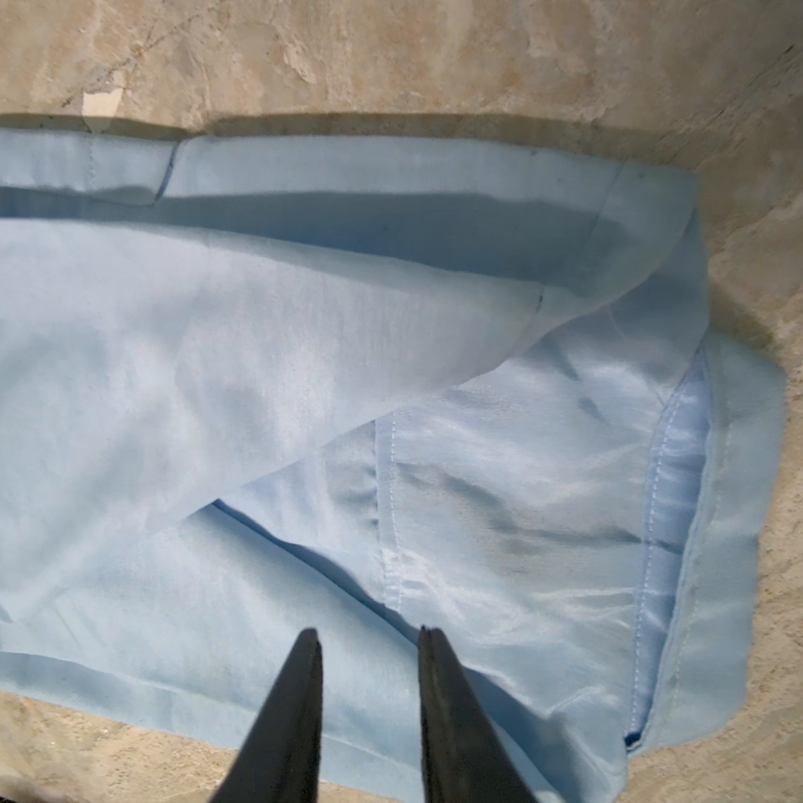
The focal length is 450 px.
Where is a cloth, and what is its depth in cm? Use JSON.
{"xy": [133, 408], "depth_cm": 17.0}
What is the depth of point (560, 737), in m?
0.188
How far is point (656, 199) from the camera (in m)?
0.129
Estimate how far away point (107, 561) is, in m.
0.200
